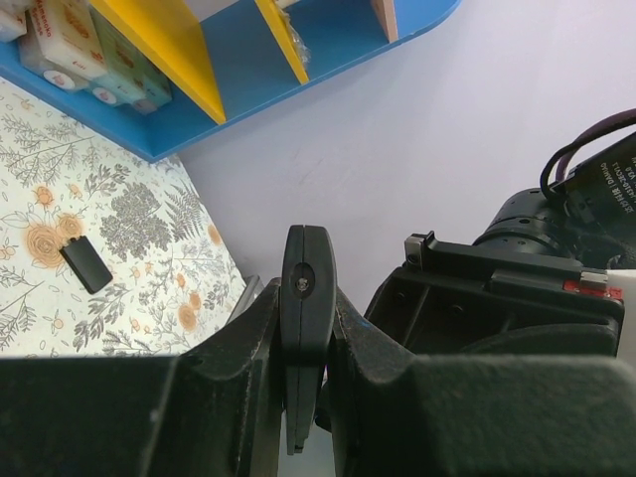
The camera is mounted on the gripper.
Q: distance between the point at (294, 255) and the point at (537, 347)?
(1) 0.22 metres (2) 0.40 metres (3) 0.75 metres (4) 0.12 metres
4
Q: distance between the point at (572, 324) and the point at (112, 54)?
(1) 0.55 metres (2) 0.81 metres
1
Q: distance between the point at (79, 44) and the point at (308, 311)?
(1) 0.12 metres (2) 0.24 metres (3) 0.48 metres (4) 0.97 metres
3
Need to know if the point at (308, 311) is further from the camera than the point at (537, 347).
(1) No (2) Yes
1
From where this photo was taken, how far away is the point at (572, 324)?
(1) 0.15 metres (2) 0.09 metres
1
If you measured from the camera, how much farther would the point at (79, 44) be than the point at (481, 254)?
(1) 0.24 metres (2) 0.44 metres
1
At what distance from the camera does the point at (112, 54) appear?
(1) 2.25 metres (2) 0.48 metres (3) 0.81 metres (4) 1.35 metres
2
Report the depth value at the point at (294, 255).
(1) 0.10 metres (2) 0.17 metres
1
